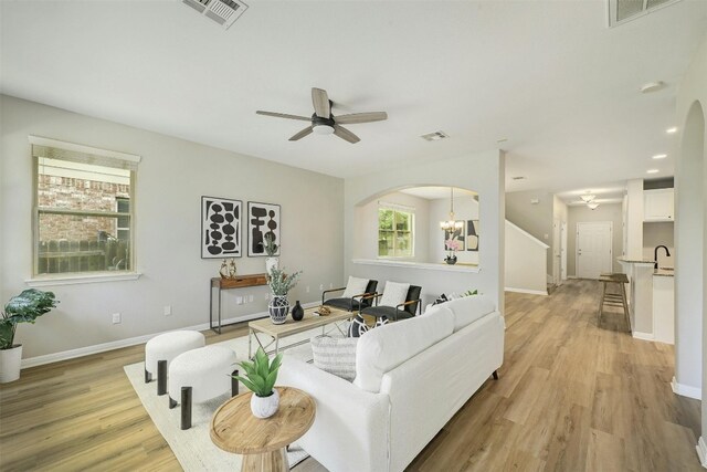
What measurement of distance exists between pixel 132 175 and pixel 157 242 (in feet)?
3.14

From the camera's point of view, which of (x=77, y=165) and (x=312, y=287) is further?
(x=312, y=287)

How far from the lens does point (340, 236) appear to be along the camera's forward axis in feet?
21.9

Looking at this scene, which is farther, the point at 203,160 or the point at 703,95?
the point at 203,160

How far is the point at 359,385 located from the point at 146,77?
10.5 ft

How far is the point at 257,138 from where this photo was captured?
4133 mm

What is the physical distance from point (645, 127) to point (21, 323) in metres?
7.73

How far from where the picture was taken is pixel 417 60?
2291 millimetres

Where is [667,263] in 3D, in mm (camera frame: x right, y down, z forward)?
(6538, 575, 5859)

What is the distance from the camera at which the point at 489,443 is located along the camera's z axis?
6.55 ft

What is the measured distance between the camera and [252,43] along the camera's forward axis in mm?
2135

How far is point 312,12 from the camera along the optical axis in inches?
72.1

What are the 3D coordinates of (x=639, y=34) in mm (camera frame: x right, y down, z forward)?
(2024, -1425, 1996)

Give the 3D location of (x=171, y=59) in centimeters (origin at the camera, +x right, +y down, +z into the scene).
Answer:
(-151, -147, 234)

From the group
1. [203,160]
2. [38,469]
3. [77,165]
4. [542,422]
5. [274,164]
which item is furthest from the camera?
[274,164]

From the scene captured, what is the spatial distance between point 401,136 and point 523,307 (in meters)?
4.57

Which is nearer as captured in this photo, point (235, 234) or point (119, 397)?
point (119, 397)

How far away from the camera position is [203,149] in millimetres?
4449

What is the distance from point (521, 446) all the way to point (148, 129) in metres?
5.33

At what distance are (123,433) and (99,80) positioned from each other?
3.08 meters

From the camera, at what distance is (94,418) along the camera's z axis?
2270 millimetres

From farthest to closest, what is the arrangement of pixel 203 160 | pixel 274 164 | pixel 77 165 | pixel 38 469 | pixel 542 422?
pixel 274 164 > pixel 203 160 > pixel 77 165 > pixel 542 422 > pixel 38 469

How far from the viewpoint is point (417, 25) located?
1.94 metres
